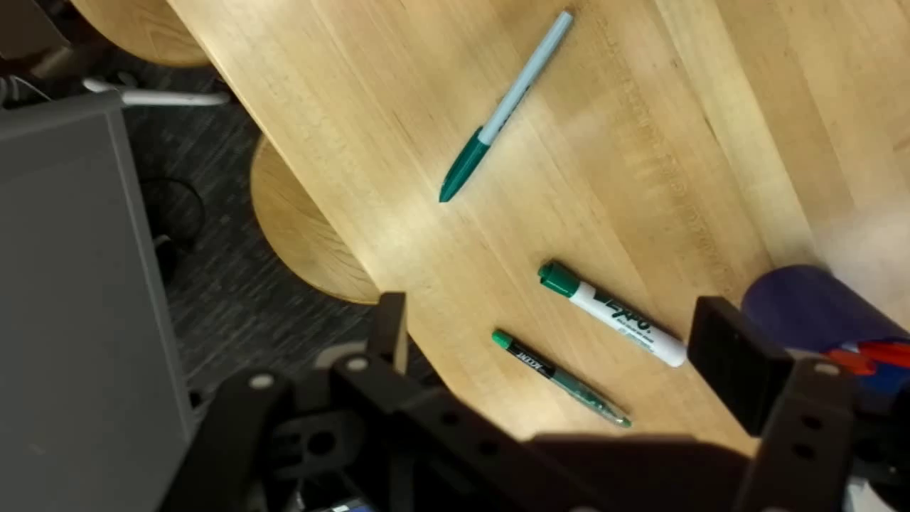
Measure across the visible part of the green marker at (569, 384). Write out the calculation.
Physical size ≈ 13.7 cm
Endpoints: (493, 333), (631, 425)
Apparent size = √((631 - 493)² + (425 - 333)²) = 166 px
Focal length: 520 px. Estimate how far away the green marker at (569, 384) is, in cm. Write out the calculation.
Depth = focal length × physical size / apparent size = 520 × 13.7 / 166 = 42.9 cm
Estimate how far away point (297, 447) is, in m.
0.109
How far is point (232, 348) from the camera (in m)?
1.904
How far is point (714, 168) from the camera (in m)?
0.327
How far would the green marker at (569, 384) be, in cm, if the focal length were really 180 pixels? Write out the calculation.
Depth = focal length × physical size / apparent size = 180 × 13.7 / 166 = 14.9 cm
